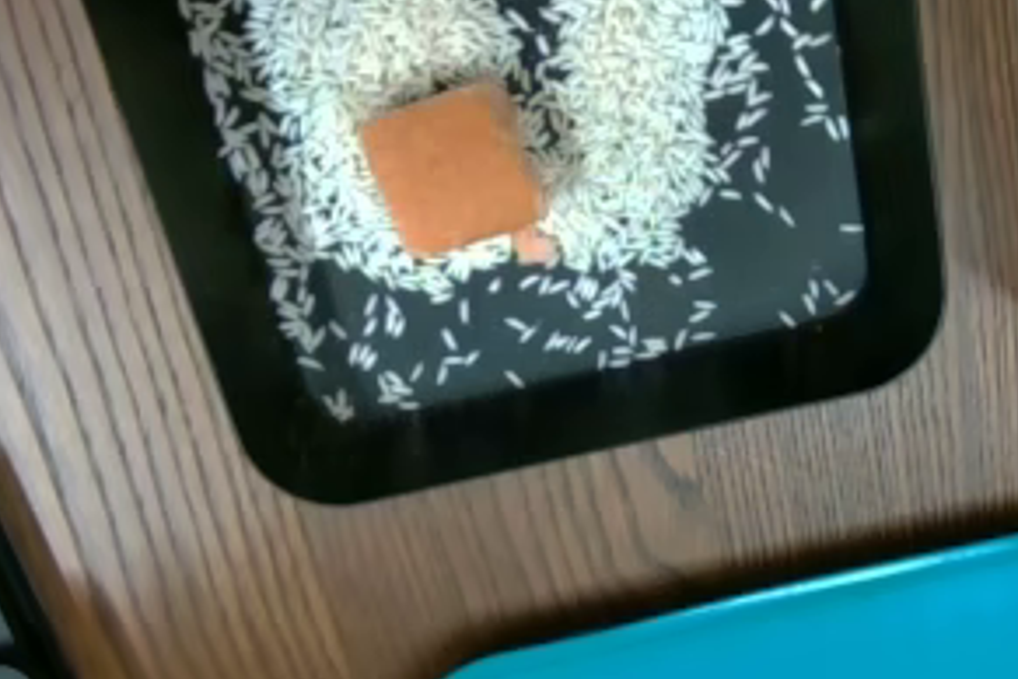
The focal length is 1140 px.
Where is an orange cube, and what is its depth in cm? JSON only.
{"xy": [442, 148], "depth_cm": 28.1}
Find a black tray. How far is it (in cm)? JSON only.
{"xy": [344, 463], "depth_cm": 32.5}
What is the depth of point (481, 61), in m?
0.30
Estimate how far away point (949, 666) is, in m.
0.38
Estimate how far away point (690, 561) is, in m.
0.36
